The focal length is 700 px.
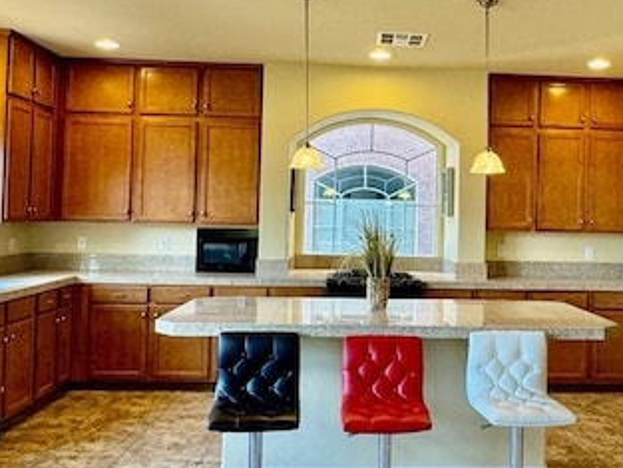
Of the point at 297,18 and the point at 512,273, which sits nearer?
the point at 297,18

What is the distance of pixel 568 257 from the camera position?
6.11m

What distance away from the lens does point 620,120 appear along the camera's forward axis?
229 inches

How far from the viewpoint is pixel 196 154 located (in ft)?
19.7

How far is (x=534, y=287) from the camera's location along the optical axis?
544cm

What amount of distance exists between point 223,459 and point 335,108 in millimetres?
3109

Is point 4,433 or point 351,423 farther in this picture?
point 4,433

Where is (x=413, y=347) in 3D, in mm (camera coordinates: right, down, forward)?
(456, 503, 3101)

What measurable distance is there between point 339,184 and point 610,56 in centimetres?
255

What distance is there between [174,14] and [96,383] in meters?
2.99

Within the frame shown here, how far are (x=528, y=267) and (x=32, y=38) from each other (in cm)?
439

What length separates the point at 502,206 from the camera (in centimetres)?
586

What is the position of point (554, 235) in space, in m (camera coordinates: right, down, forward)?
(2.19, 0.02, 6.09)

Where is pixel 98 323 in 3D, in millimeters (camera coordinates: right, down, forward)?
(-1630, 690, 5775)

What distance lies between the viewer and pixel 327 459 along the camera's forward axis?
369 cm

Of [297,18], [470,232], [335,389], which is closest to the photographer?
[335,389]

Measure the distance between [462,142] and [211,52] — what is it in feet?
7.03

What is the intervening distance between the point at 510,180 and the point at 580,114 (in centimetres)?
85

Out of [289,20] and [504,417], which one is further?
[289,20]

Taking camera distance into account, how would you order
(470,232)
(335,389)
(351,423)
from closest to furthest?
1. (351,423)
2. (335,389)
3. (470,232)

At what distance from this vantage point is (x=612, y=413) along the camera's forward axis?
499cm

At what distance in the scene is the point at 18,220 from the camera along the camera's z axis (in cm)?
547

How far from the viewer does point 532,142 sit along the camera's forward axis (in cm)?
583
